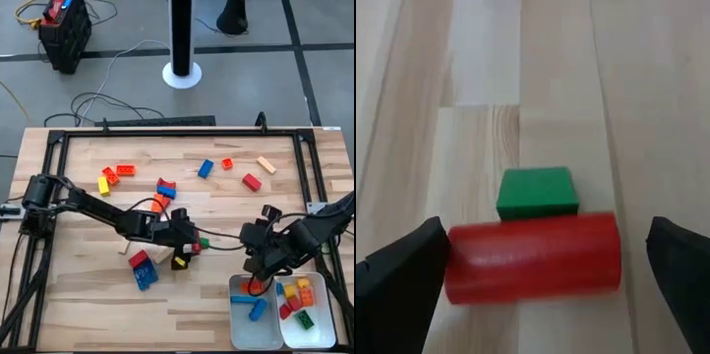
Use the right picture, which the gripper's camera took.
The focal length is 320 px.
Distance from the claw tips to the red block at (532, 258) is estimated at 10 mm.
